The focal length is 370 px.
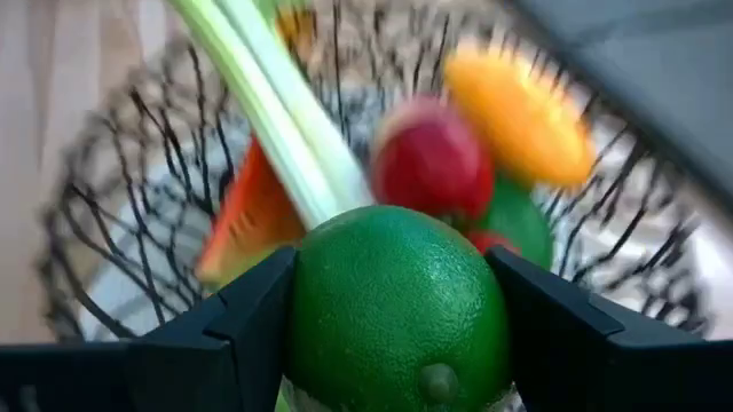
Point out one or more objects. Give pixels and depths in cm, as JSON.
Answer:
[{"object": "watermelon slice", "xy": [246, 218], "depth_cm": 19.6}, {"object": "lime", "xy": [395, 302], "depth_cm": 7.9}]

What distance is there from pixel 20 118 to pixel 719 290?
2.093 feet

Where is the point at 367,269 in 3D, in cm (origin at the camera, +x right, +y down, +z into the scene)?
(0.1, 1.4, 8.4)

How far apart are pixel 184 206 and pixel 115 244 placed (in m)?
0.06

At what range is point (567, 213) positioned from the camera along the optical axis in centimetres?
33.4

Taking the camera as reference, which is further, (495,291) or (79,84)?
(79,84)

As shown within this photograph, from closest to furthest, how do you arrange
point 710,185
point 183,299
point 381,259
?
point 381,259, point 183,299, point 710,185

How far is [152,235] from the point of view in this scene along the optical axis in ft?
0.96

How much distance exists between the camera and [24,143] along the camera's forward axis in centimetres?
33.6

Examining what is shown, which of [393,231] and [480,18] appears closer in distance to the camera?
[393,231]

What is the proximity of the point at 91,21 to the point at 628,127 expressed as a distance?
0.62m

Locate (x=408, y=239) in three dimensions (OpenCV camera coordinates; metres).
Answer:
(0.011, 0.008, 0.089)

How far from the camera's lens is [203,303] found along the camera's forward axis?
71 mm

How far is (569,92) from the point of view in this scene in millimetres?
416

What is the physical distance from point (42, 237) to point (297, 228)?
9.08 inches

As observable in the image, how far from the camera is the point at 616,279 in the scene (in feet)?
1.00

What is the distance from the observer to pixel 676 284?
0.30 meters

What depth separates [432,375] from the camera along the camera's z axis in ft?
0.24
